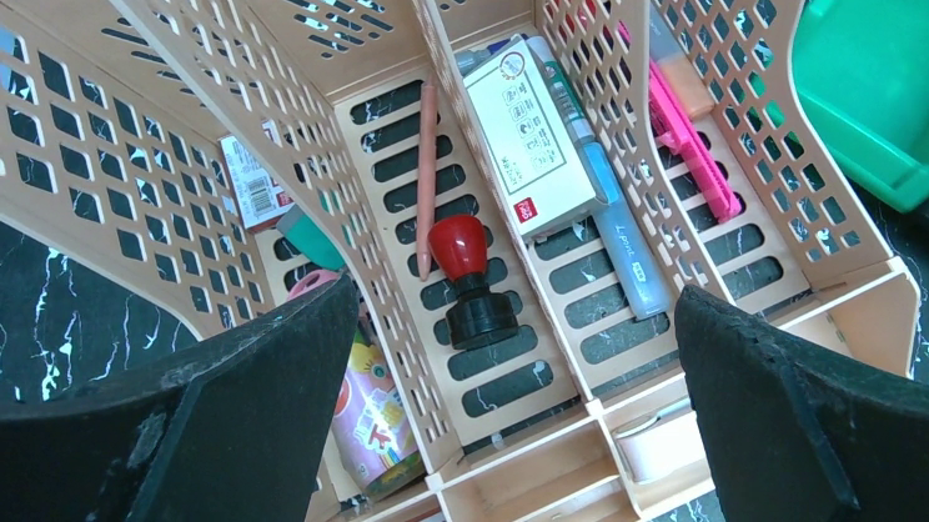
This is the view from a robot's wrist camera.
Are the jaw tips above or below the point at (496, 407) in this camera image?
above

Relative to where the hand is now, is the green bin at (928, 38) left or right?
right

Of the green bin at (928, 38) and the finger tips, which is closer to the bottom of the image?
the finger tips

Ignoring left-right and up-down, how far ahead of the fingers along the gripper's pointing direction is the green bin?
about 26.2 centimetres

